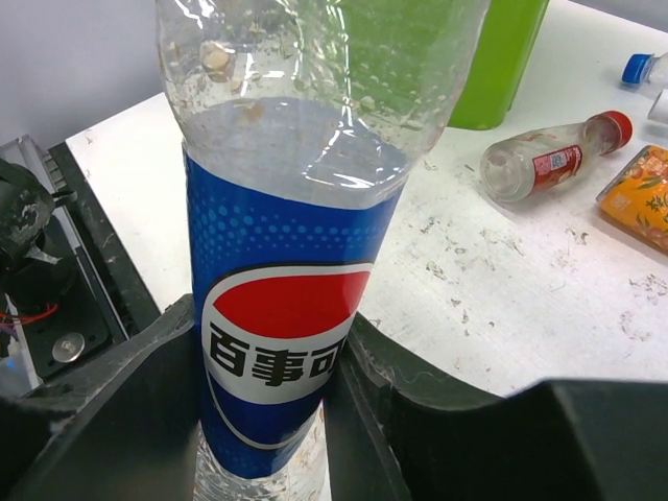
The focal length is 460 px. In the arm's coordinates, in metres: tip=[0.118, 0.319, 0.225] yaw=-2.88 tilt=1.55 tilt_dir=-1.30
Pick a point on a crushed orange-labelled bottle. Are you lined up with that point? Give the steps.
Crushed orange-labelled bottle: at (658, 197)
Where the gripper would land if lowered straight down: (320, 469)
Offset right in the image ≈ 0.288 m
Offset up in the image ≈ 0.178 m
Image right, in the arm's axes = (cos(yaw), sin(yaw)) = (cos(-2.88), sin(-2.88)) = (-0.966, -0.259)
Image up, in the arm's axes = (-sin(yaw), cos(yaw)) = (0.259, -0.966)
Move = offset right * image right + offset up * image up = 0.288 * (-0.966, -0.259) + 0.178 * (0.259, -0.966) = (-0.232, -0.247) m
Target = tip + move = (0.118, 0.319) + (-0.232, -0.247) = (-0.114, 0.072) m
Distance to move = sqrt((-0.232)^2 + (-0.247)^2) = 0.339 m
Lined up (within 0.02 m)? 0.339 >= 0.02, so no
